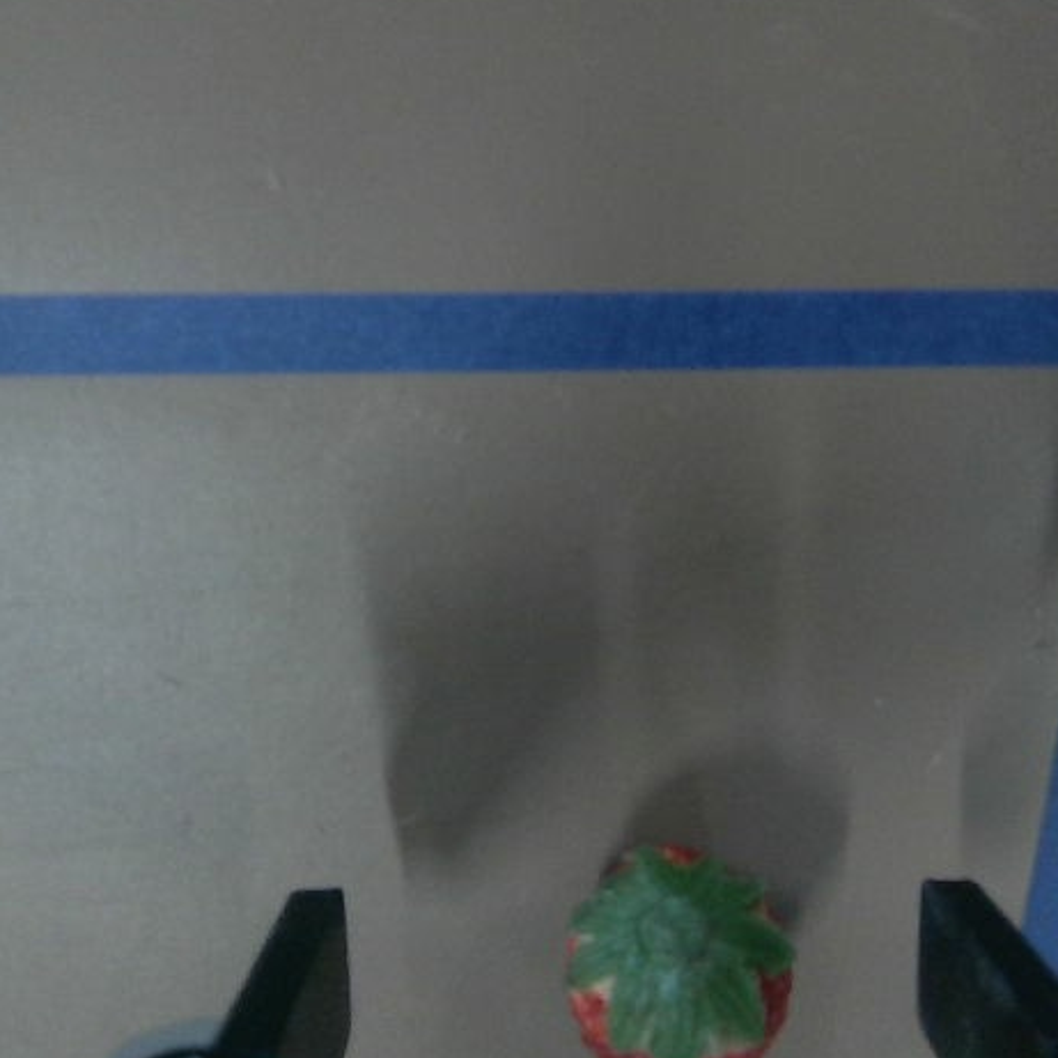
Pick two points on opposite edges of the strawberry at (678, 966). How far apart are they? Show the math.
Real size ≈ 3.1 cm
Edges: (570, 966), (790, 966)
Size in the image = 790 - 570 = 220 px
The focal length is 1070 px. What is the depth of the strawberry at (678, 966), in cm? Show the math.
Distance = focal length × real size / size in the image = 1070 × 3.1 / 220 = 15.1 cm
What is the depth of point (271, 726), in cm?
16.3
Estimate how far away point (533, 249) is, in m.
0.14
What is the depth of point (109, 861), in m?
0.17
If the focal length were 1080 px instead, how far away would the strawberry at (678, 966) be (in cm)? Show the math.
Distance = focal length × real size / size in the image = 1080 × 3.1 / 220 = 15.2 cm
